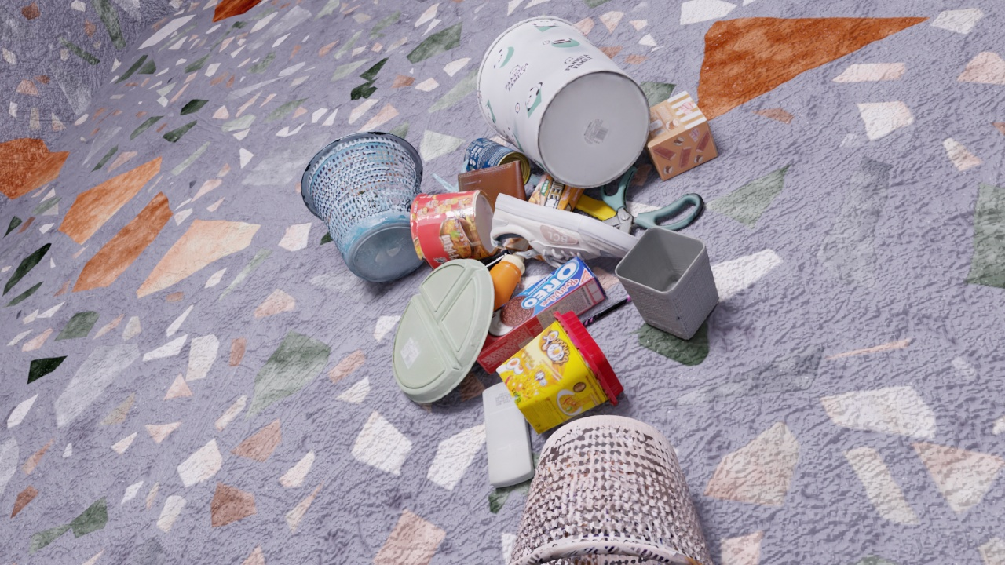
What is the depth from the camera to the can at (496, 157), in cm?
130.3
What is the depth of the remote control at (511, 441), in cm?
95.4
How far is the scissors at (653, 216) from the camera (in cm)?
110.7
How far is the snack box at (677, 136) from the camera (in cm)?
114.0
